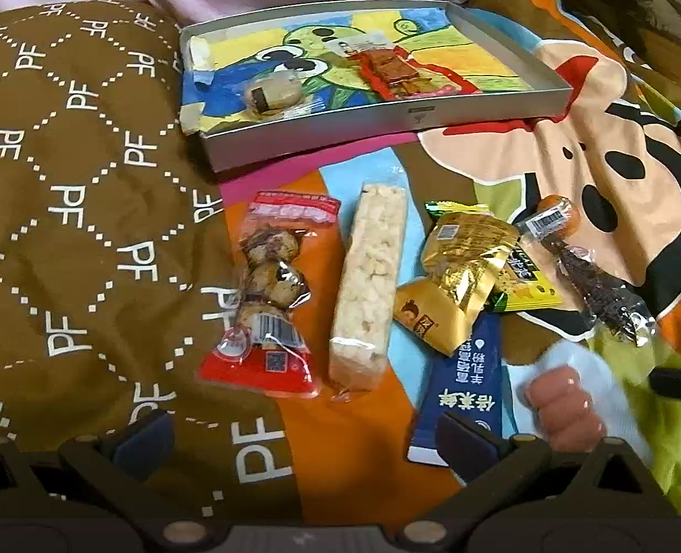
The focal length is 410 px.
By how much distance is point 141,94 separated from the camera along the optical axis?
28.5 centimetres

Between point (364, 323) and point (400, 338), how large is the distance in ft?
0.141

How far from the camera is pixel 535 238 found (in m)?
0.282

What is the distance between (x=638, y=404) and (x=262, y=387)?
8.42 inches

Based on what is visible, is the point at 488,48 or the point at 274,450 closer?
the point at 274,450

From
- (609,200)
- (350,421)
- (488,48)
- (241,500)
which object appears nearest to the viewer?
(241,500)

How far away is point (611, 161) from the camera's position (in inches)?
11.82

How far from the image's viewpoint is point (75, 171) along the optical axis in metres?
0.235

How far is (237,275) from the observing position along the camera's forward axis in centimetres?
23.1

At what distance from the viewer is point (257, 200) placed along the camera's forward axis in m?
0.270

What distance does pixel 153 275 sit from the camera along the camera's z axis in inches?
9.10

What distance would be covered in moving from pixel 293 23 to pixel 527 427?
474 mm

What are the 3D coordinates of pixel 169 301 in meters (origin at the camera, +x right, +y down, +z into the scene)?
(-0.099, 0.013, 0.222)

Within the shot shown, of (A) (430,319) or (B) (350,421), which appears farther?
(A) (430,319)

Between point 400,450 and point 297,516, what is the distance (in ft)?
0.184

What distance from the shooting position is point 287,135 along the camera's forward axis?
0.280 m

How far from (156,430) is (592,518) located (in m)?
0.116

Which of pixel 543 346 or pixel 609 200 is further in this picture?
pixel 609 200

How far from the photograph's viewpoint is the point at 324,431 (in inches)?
6.78

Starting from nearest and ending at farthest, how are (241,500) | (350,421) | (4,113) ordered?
(241,500) < (350,421) < (4,113)

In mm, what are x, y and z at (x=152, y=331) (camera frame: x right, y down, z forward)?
(-104, 29, 209)

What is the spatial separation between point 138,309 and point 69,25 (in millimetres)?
293

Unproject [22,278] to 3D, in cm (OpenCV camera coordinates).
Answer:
(-18.3, -0.4, 18.5)
